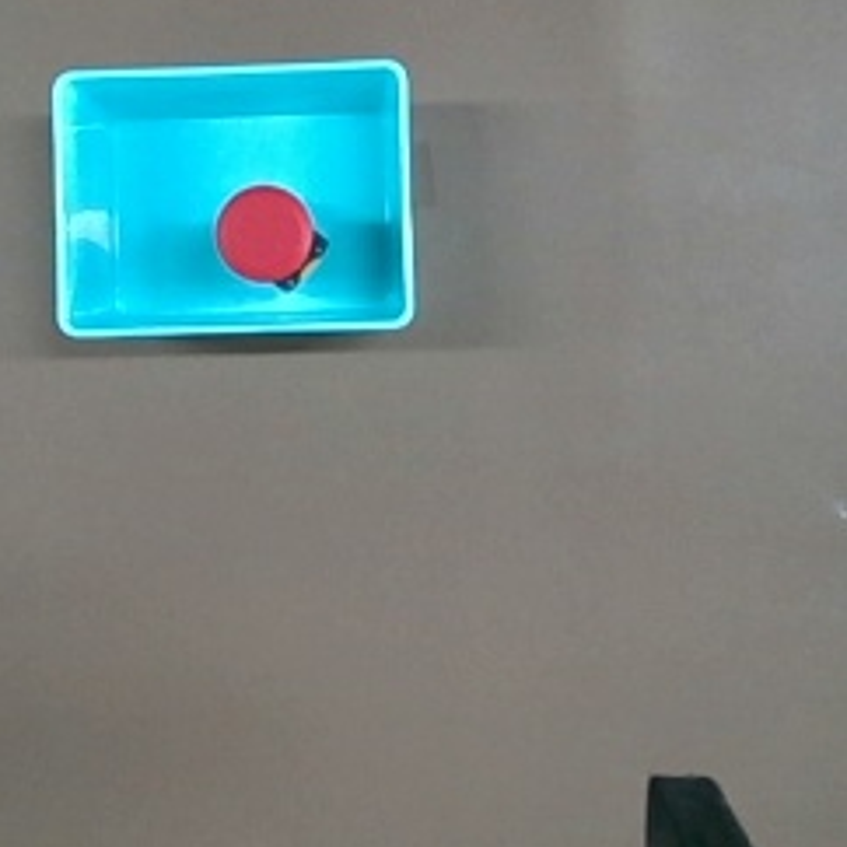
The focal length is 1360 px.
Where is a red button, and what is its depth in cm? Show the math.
Pixel: (264, 225)
Opposite edges: (218, 234), (313, 234)
Size in pixels = 313 − 218 = 95 px
Real size ≈ 3.7 cm
Depth = focal length × real size / size in pixels = 1360 × 3.7 / 95 = 53.0 cm
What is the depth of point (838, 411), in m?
0.603
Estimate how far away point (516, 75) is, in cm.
61.4
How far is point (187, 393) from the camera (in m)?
0.616
